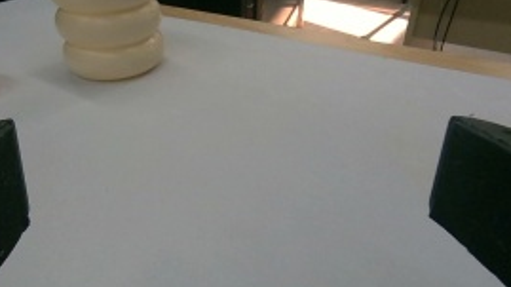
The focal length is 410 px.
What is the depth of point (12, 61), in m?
0.464
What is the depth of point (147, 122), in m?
0.333
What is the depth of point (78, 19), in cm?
37.3
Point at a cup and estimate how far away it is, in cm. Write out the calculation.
Pixel: (105, 18)
Edges: (56, 22), (160, 15)
Size in the image = sqrt((160 - 56)^2 + (22 - 15)^2) = 104 px
Real size: about 9.7 cm
Depth = focal length * real size / size in the image = 410 * 9.7 / 104 = 38.2 cm
